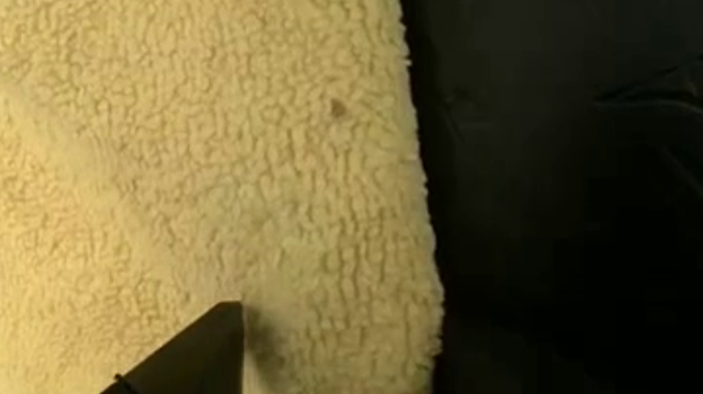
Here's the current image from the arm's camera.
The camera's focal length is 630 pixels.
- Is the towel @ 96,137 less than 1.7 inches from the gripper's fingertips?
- no
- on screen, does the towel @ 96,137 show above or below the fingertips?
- above
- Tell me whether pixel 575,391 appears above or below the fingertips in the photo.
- below
